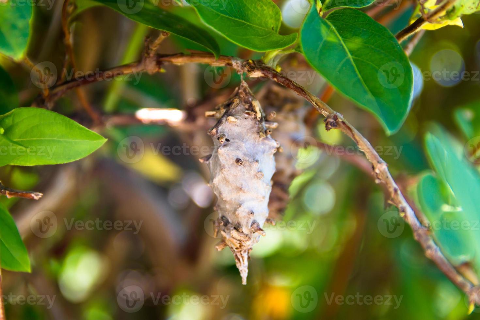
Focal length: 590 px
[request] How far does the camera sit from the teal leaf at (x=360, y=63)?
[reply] 146 millimeters
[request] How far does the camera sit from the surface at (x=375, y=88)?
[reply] 142 millimeters
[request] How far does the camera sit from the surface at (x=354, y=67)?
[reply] 145 millimeters
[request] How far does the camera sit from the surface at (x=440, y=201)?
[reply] 215 millimeters
